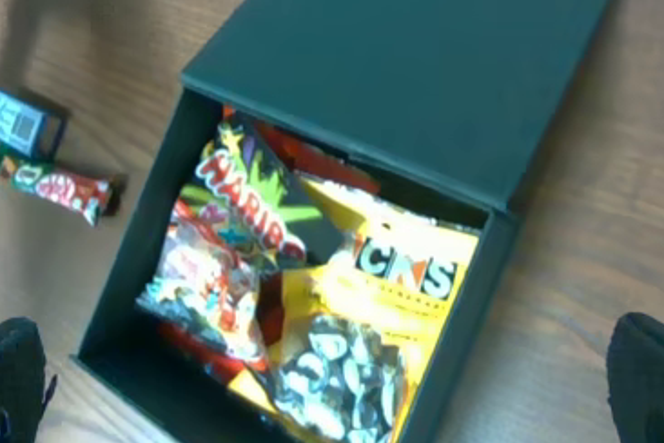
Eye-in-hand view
How far away along the pointing direction is the container at column 449, row 39 from the gripper fingertips?
1. 43.9 cm 2. 24.4 cm
Answer: 2
How far to the side of the end effector does the container at column 449, row 39 lie?
1. left by 7.0 cm 2. right by 7.0 cm
Answer: 2
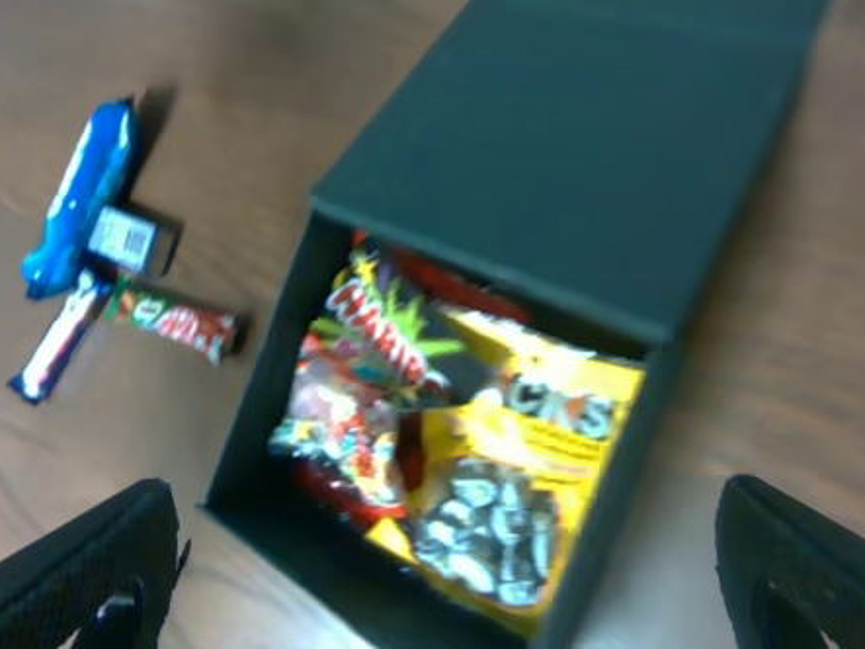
How far away along the pointing direction is the container at column 258, row 513 from the gripper fingertips?
1. 38.6 cm 2. 20.8 cm
Answer: 2
How far to the side of the end effector does the container at column 258, row 513 lie?
1. left by 10.5 cm 2. right by 10.5 cm
Answer: 1
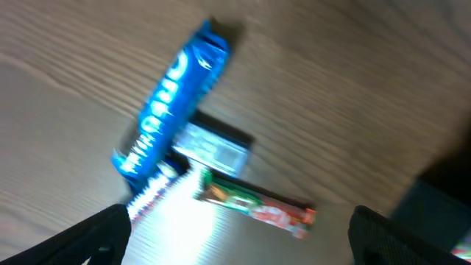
How far away along the pointing direction is the grey packet at column 213, row 147 from the gripper fingertips?
1. 3.3 cm 2. 7.2 cm 3. 15.5 cm
Answer: 3
How far to the side of the end effector does the blue packet at column 169, row 103 lie?
1. right by 6.5 cm 2. left by 6.5 cm
Answer: 2
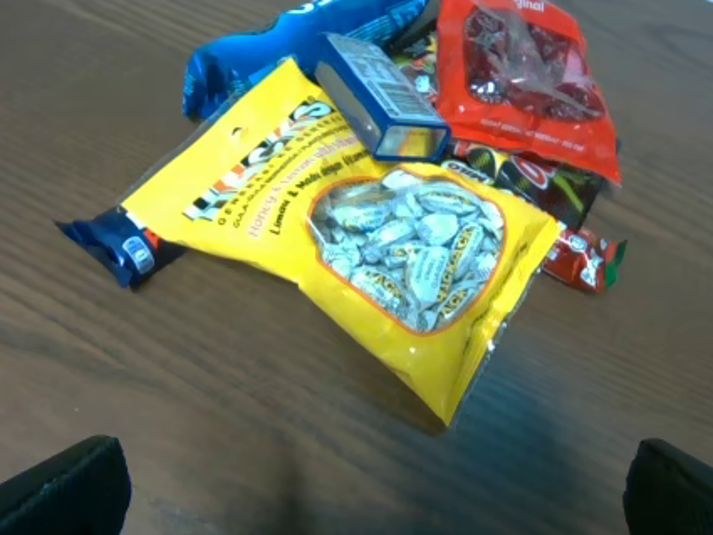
How far away along the pointing direction is the yellow bag at column 386, row 247 from the gripper fingertips?
1. 24.7 cm 2. 45.7 cm 3. 13.3 cm
Answer: 3
How far to the side of the end effector does the yellow bag at column 386, row 247 lie, in cm?
Answer: Right by 0.6 cm.
